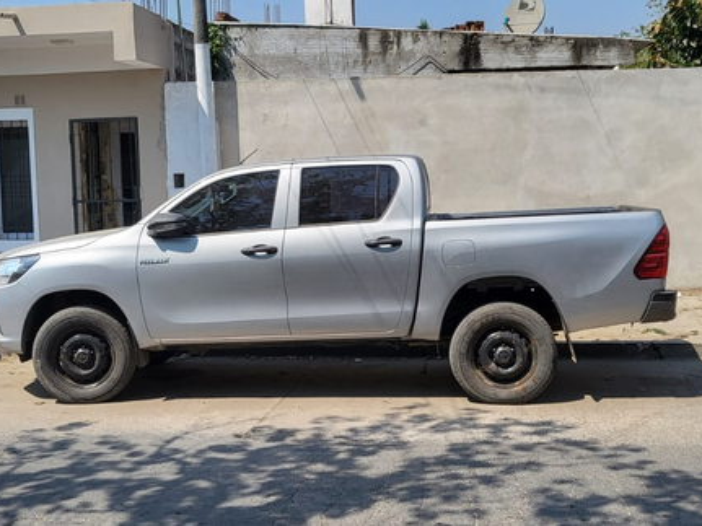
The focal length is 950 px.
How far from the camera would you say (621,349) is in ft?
28.5

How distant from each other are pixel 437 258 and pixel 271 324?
1312 millimetres

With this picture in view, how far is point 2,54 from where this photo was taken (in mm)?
12379

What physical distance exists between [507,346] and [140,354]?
278 cm

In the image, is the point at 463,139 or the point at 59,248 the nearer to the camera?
the point at 59,248

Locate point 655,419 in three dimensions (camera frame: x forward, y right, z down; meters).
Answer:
(6.53, 2.08, 1.07)

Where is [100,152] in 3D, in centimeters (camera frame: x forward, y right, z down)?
(1256, -330, -146)

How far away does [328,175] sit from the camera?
7.13 metres

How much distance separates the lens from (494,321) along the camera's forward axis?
22.6 ft

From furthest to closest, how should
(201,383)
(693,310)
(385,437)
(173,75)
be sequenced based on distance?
(173,75) → (693,310) → (201,383) → (385,437)

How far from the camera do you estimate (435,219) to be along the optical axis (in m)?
7.02

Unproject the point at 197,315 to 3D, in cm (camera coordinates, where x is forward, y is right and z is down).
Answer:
(705, -113, 39)

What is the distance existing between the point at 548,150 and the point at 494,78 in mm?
1050

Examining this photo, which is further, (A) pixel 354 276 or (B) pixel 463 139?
(B) pixel 463 139

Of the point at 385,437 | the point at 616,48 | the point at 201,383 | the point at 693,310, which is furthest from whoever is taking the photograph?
the point at 616,48

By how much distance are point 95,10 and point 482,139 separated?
4.78 meters

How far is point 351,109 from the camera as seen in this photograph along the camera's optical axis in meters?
11.4

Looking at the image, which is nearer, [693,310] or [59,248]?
[59,248]

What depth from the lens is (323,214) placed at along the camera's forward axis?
23.1 ft

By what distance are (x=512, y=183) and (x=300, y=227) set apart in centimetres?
493

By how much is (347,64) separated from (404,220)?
838cm

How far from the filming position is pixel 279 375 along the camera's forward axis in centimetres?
826

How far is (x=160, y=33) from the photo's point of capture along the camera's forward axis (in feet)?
38.9
